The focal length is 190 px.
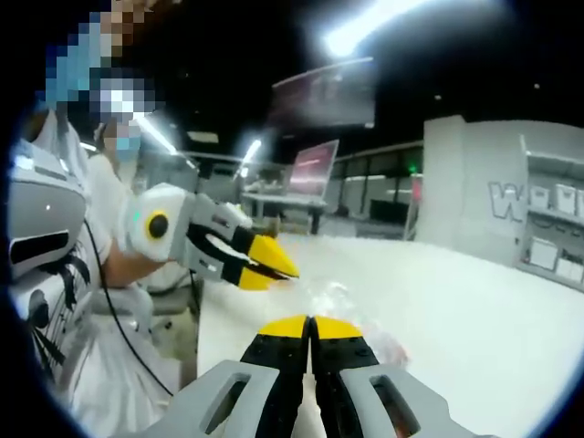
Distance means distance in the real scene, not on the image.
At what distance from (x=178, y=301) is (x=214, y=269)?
0.569 m

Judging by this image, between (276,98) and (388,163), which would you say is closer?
(276,98)

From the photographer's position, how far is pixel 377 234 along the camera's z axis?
96.12 inches

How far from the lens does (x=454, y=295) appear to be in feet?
0.902

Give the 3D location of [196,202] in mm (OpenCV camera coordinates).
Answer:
(-111, -25, 177)

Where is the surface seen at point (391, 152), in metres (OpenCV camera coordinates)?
(1.906, -1.597, 3.667)

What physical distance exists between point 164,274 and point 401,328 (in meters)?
0.745

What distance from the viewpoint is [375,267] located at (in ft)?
1.405

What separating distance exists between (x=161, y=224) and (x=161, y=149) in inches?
221.13

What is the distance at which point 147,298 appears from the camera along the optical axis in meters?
0.261

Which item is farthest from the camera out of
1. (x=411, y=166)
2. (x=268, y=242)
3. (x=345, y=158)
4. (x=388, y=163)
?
(x=345, y=158)

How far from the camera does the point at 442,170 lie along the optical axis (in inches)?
95.55

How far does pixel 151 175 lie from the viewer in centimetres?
378.5

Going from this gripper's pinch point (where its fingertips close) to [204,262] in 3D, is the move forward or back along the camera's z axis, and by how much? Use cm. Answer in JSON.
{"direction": "forward", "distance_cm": 6.0}

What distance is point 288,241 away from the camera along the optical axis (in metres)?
0.591

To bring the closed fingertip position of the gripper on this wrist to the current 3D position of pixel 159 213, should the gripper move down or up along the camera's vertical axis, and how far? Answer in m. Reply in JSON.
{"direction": "up", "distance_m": 0.067}

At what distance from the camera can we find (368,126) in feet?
1.915

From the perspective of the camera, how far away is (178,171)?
13.567 feet

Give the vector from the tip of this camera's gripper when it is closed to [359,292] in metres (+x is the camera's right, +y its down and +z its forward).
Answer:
(0.074, 0.047, 0.152)

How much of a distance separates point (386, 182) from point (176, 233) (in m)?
4.174

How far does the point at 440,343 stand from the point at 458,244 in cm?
291.1

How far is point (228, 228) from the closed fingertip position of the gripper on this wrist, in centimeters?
10.9

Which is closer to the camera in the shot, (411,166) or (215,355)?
(215,355)

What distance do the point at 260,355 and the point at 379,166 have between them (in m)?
4.449

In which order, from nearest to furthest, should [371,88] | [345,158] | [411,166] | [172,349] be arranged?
[371,88], [172,349], [411,166], [345,158]

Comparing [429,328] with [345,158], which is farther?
[345,158]

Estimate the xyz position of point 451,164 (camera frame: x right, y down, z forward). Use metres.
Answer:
(2.317, -0.974, 2.277)
